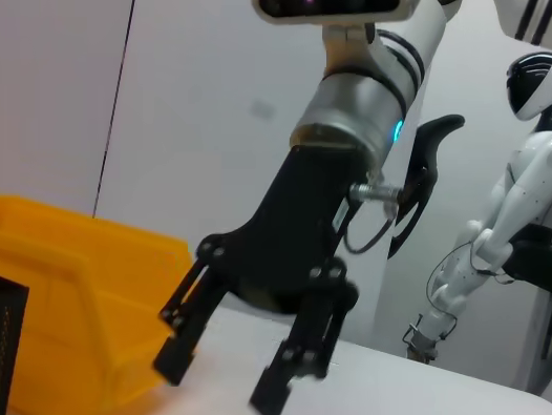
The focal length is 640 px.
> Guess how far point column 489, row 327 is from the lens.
239.1 cm
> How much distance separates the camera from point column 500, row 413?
64.8 cm
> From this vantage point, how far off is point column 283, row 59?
84.2 cm
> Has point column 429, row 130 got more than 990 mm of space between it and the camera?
yes
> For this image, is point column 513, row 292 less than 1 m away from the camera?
no
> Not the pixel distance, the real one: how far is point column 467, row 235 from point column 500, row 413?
154.6 cm
